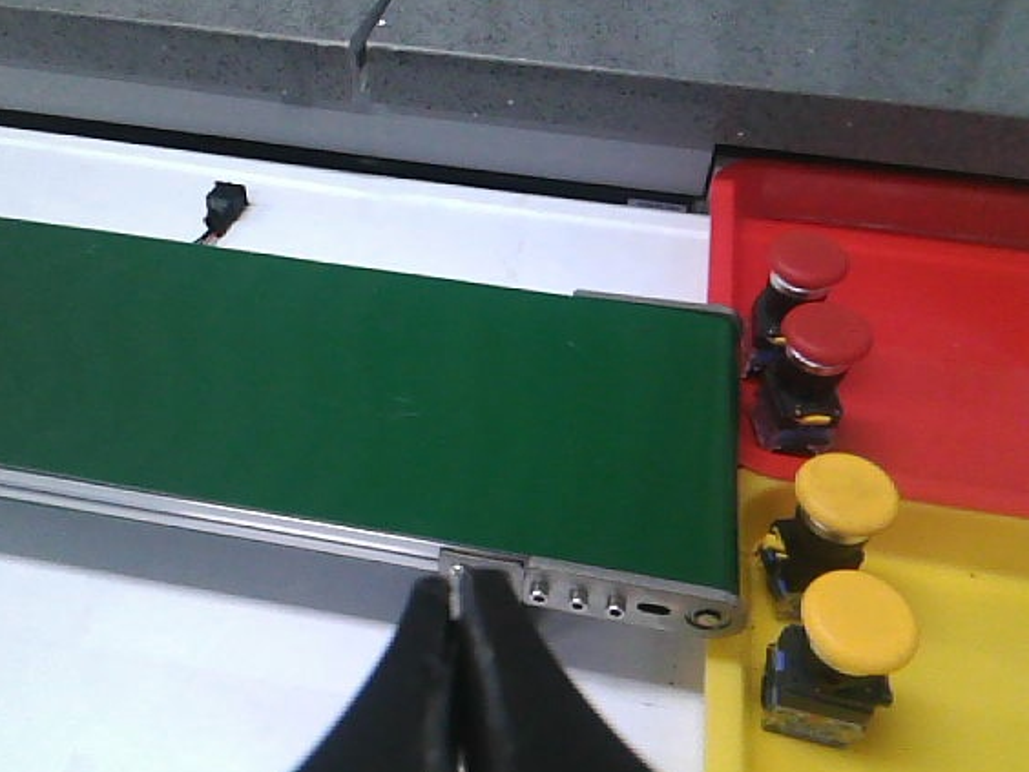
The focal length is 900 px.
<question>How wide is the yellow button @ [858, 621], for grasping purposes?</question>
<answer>36 mm.</answer>
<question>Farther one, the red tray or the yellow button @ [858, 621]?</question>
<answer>The red tray.</answer>
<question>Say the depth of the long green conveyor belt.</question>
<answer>379 mm.</answer>
